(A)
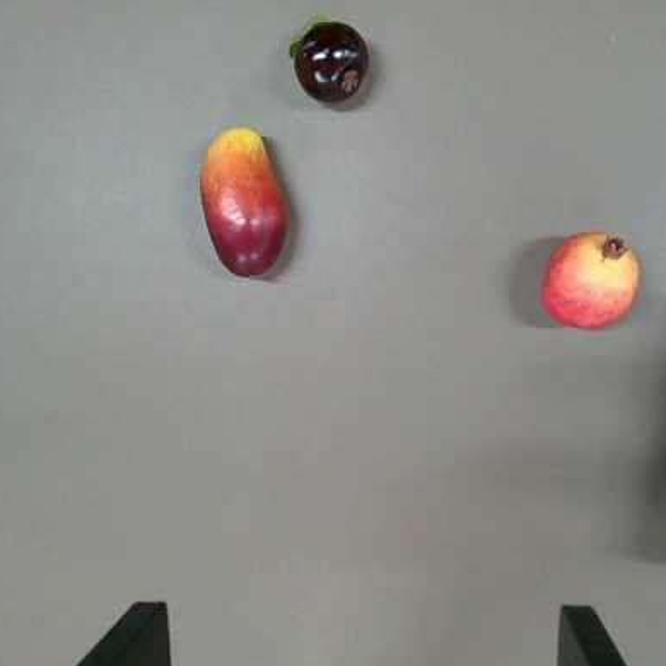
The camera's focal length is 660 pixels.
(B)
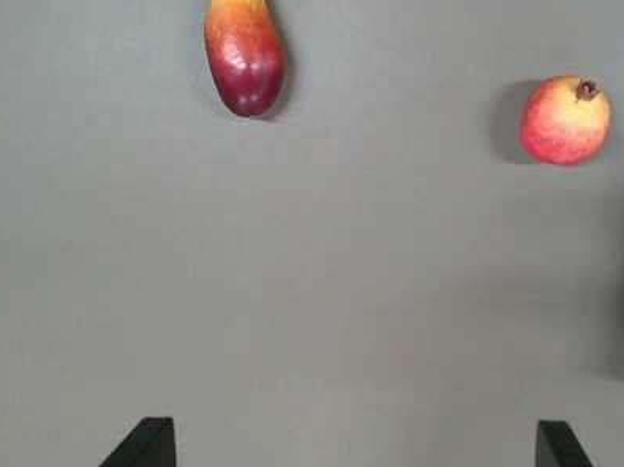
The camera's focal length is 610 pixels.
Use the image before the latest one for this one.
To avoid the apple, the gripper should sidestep left.
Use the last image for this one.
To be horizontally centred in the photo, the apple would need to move left.
